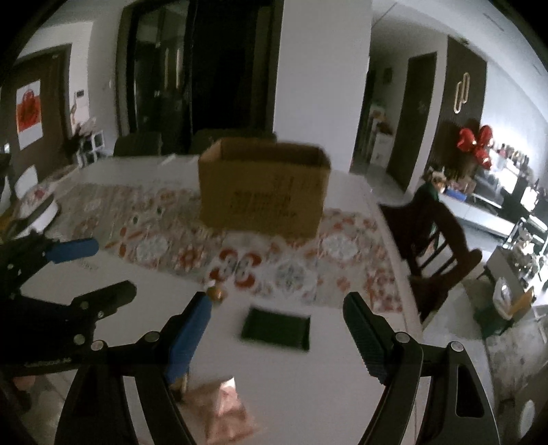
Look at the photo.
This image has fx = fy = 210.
The width across the open cardboard box located at x=264, y=188 works out to 23 centimetres.
Of the open cardboard box located at x=264, y=188 and the round gold-wrapped sweet located at x=216, y=293, the more distant from the viewpoint is the open cardboard box.
